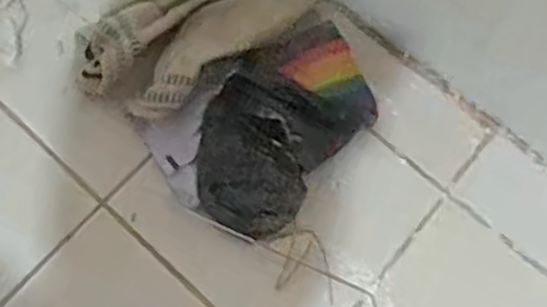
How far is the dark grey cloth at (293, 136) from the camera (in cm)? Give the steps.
Edge pixels: (344, 38), (201, 213)
Real size ≈ 18.5 cm
Apparent size = sqrt((344 - 201)^2 + (213 - 38)^2) = 226 px
Focal length ≈ 700 px
Distance from the camera = focal length * real size / apparent size = 700 * 18.5 / 226 = 57.3 cm
